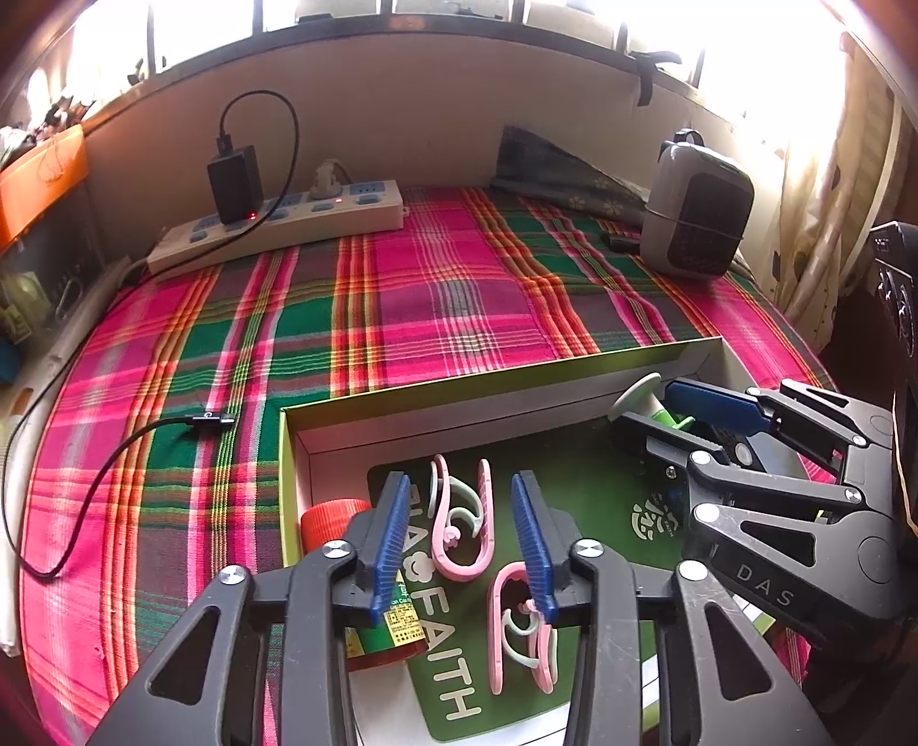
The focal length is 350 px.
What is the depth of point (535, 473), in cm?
15.2
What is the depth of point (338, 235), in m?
0.28
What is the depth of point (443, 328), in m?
0.21
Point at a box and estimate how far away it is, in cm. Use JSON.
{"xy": [336, 446], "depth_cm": 14.6}
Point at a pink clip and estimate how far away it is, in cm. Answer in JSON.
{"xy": [444, 535], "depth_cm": 11.5}
